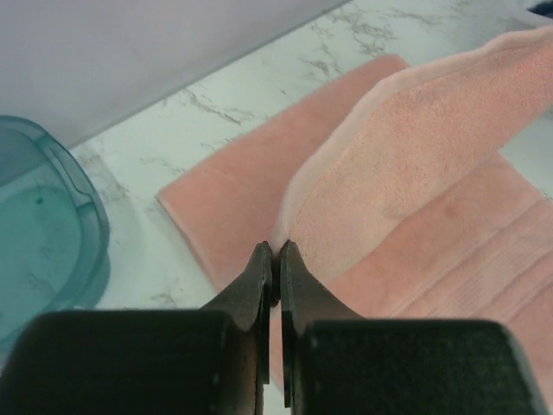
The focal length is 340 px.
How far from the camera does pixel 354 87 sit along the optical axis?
44.9cm

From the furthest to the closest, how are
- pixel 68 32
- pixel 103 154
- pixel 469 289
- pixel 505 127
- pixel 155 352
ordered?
pixel 103 154
pixel 68 32
pixel 469 289
pixel 505 127
pixel 155 352

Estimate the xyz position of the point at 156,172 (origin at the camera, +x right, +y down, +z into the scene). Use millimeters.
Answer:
(-150, -44, 406)

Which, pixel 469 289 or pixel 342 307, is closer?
pixel 342 307

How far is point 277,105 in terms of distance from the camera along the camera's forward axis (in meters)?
0.443

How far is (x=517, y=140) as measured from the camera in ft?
1.312

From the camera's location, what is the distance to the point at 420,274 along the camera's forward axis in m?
0.336

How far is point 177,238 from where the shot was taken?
0.368m

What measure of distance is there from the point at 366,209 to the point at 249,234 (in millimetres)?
195

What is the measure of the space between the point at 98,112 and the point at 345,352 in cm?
49.3

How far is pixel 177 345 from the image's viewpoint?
32 millimetres

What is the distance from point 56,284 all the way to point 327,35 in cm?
47.5

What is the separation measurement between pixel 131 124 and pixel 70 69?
88 millimetres

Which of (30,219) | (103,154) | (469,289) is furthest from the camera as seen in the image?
(103,154)

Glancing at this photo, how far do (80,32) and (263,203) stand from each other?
270mm

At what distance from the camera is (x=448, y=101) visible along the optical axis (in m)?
0.210

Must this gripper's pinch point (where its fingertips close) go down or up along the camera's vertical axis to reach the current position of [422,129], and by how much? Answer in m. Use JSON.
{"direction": "up", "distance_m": 0.067}

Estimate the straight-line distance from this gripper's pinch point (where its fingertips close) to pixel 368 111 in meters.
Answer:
0.101

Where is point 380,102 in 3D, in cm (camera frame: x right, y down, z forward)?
(5.8, -6.2, 19.6)

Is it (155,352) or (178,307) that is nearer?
(155,352)

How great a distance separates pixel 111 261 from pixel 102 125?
19.3cm

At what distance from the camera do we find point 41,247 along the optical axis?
37.0 centimetres

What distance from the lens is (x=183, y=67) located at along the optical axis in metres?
0.466

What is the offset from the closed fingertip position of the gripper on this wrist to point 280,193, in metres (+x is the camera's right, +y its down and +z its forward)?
(0.000, -0.036, 0.236)

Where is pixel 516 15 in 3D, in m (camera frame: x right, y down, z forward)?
(0.242, -0.200, 0.346)

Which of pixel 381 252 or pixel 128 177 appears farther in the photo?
pixel 128 177

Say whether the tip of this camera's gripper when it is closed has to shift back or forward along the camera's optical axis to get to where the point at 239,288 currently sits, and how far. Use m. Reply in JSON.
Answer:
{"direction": "back", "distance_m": 0.056}
